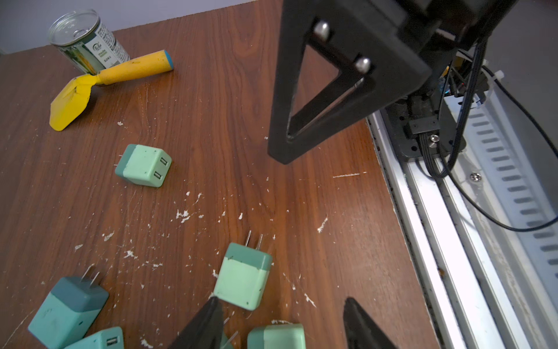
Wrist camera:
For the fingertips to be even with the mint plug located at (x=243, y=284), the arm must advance 2 inches.
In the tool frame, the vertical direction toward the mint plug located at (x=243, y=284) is down.
